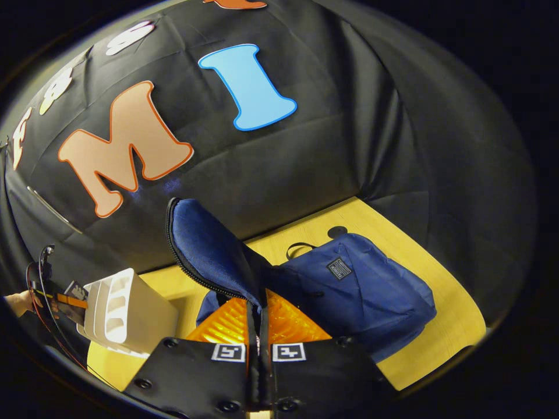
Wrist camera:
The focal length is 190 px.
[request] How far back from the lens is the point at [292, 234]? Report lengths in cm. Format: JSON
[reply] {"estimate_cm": 51.0}
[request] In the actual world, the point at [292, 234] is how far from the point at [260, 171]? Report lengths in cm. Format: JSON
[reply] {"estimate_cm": 21.1}
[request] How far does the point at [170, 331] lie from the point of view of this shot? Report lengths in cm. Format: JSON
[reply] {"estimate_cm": 29.7}
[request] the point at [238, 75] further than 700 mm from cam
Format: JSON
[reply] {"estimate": false}
